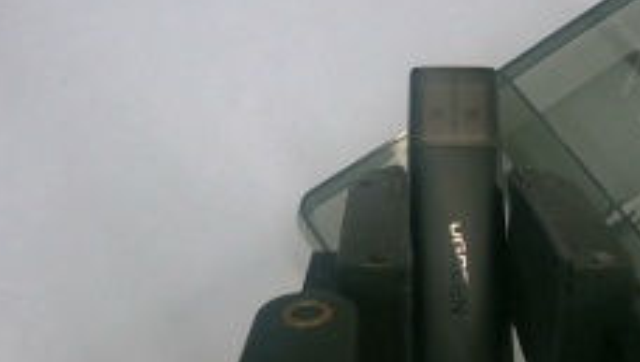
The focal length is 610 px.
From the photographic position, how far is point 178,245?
0.202 m

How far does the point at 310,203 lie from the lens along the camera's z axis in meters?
0.154

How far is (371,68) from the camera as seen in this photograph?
0.214 metres

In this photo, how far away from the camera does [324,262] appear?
9.5 cm

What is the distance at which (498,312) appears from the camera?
0.314 ft

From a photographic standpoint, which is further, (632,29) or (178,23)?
(178,23)

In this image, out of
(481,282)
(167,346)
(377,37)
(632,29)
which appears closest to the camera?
(481,282)

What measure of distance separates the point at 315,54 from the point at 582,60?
0.298 feet

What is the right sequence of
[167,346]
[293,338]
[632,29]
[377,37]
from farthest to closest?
[377,37], [167,346], [632,29], [293,338]

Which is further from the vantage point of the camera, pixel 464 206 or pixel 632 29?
pixel 632 29

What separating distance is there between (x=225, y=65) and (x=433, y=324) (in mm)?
152

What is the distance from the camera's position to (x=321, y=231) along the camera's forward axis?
0.152 metres

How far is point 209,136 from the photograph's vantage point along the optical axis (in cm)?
21.5

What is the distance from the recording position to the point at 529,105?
0.507ft

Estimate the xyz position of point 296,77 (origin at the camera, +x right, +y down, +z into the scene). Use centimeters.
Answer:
(-0.7, -3.5, 21.8)

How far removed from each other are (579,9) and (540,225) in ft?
0.499

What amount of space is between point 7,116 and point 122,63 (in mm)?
43

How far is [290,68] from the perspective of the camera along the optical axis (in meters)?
0.220

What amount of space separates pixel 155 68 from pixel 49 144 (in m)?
0.044

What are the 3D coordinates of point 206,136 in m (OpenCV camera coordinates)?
(-0.037, -0.015, 0.215)

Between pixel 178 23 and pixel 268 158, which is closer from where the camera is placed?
pixel 268 158

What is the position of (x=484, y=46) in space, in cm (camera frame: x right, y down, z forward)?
(5.7, -4.6, 20.9)

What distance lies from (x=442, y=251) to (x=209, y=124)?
133mm
